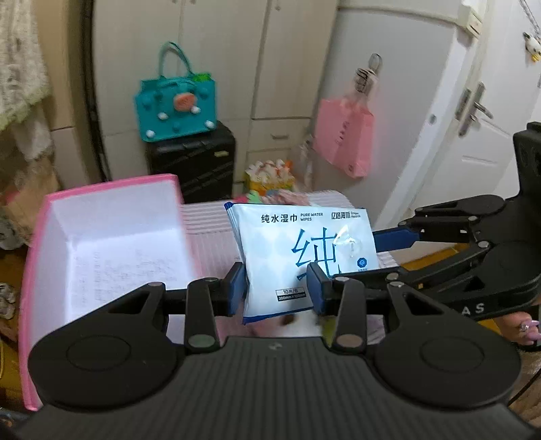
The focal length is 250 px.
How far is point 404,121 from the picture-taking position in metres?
0.767

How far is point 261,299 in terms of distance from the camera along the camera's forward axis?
15.0 centimetres

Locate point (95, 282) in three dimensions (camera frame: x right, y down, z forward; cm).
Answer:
(-26.0, 10.7, 29.0)

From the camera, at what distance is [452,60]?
538 millimetres

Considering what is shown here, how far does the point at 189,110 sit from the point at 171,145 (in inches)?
5.68

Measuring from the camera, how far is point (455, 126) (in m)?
0.698

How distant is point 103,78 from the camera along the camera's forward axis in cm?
71.9

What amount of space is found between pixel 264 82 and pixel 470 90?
0.869 metres

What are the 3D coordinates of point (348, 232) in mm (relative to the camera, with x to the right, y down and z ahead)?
(54, 17, 178)

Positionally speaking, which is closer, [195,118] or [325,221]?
[325,221]

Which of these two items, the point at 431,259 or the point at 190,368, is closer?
the point at 190,368

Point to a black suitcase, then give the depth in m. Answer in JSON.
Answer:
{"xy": [195, 159], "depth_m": 0.919}

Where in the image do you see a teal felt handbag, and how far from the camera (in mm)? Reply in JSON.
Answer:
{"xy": [176, 108], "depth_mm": 775}

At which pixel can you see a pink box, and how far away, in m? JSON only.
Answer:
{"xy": [101, 244], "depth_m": 0.336}

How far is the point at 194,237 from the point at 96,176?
1.141m

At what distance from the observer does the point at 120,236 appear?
0.356 metres

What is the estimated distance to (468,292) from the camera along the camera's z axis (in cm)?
8.7

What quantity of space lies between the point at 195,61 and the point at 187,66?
4.0 cm

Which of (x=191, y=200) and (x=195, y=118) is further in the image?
(x=191, y=200)

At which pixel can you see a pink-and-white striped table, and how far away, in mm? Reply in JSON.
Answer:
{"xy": [209, 229], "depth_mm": 421}

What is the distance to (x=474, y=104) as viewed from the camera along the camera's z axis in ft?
2.034
